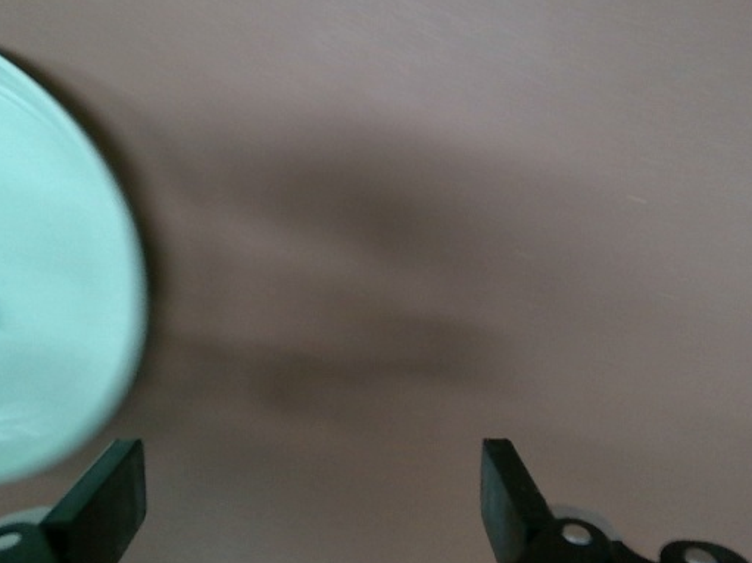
To be in line with the green plate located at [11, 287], the fingertips should slide 13.7 cm left.
Looking down the gripper's axis, the fingertips are behind the green plate by 8.4 cm.
